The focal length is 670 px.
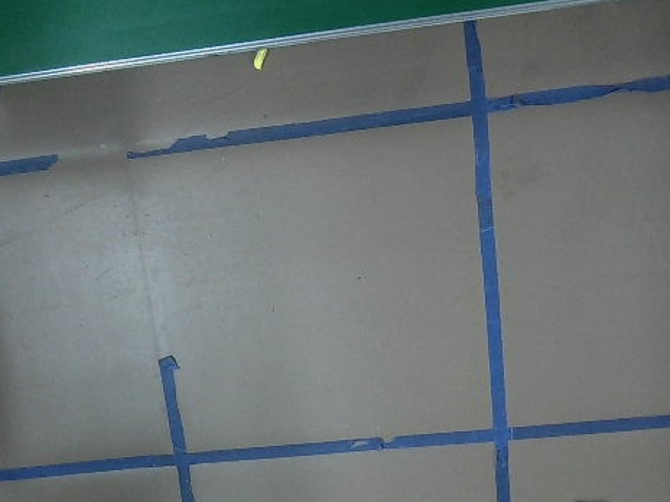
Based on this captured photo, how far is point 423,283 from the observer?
487mm

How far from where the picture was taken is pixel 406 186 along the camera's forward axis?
478mm

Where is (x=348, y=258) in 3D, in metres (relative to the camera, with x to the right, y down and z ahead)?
(0.010, 0.006, 0.488)

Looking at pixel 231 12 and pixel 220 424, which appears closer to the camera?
pixel 231 12

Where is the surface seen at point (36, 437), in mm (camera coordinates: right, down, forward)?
(-238, 149, 520)

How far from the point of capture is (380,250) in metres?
0.485

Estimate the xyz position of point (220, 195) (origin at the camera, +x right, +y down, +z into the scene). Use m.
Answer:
(-0.083, -0.040, 0.485)

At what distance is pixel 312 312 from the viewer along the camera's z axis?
0.495 metres

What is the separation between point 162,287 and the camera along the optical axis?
1.632ft

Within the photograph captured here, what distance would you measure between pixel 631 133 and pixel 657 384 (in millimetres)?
183

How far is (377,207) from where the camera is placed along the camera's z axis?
18.94 inches

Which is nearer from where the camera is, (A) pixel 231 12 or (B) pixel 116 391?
(A) pixel 231 12

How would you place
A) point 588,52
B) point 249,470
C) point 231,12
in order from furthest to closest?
point 249,470 → point 588,52 → point 231,12

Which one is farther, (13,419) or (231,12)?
(13,419)

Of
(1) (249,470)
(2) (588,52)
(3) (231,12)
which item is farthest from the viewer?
(1) (249,470)

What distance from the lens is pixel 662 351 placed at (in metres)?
0.487

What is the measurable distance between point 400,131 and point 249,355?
19.9cm

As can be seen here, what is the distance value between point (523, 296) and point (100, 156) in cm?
32.3

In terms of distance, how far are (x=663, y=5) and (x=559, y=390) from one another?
27.3 centimetres

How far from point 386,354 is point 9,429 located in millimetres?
306

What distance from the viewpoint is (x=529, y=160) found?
18.56 inches

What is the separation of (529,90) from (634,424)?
0.843 feet

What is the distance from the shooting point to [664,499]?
50.3 cm
